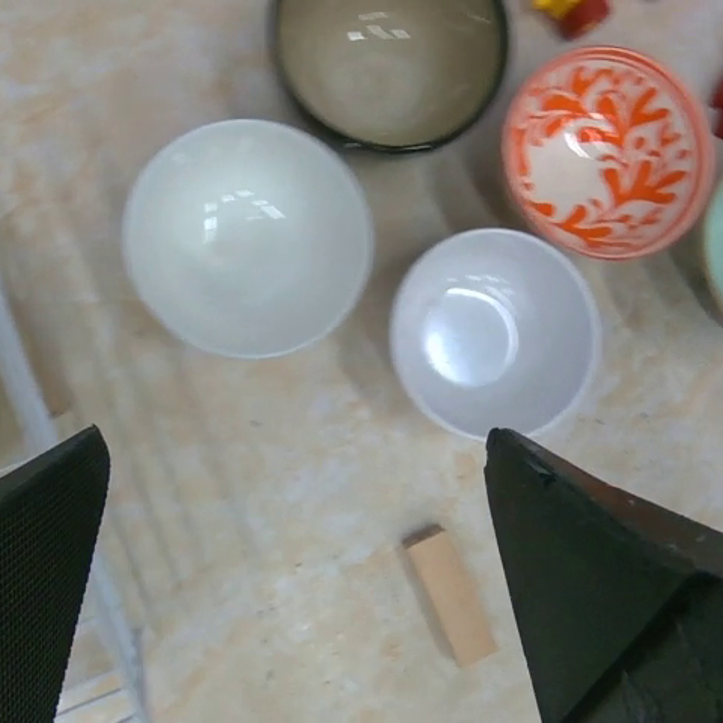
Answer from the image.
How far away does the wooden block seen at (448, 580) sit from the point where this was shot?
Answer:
about 36.5 centimetres
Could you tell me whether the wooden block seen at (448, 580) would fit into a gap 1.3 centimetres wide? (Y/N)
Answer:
N
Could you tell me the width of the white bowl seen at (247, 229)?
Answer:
about 12.0 centimetres
